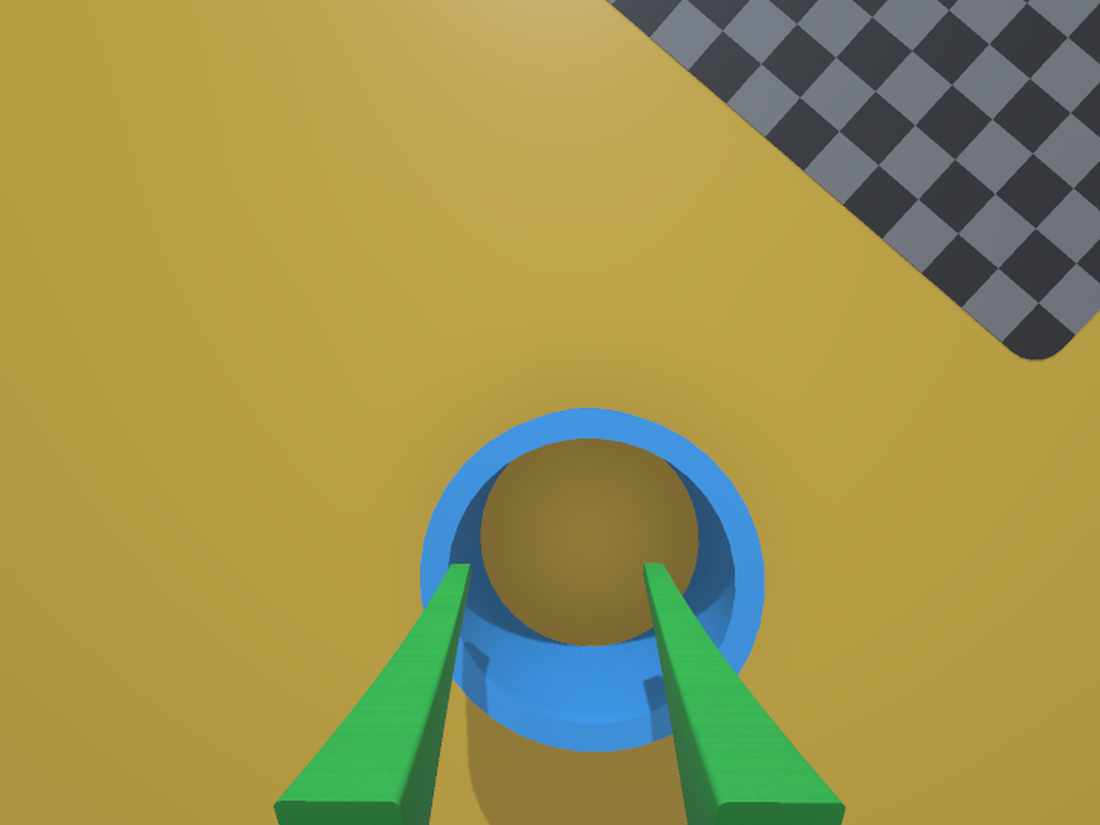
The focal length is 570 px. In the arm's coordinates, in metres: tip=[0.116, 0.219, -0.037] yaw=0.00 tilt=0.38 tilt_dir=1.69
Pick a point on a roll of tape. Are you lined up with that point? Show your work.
Roll of tape: at (576, 677)
Going straight down, the gripper lands at: (565, 521)
Offset right in the picture ≈ 0.004 m
Offset up in the picture ≈ -0.044 m
Picture right, in the arm's axes = (cos(yaw), sin(yaw)) = (cos(0.00), sin(0.00)) = (1.000, 0.000)
Picture up, in the arm's axes = (-sin(yaw), cos(yaw)) = (0.000, 1.000)
Move = offset right × picture right + offset up × picture up = 0.004 × (1.000, 0.000) + (-0.044) × (0.000, 1.000) = (0.004, -0.044) m
Goal = tip + move = (0.116, 0.219) + (0.004, -0.044) = (0.120, 0.175) m
Distance to move = √(0.004² + (-0.044)²) = 0.044 m
Lined up (within 0.02 m)? 0.044 ≥ 0.02, so no
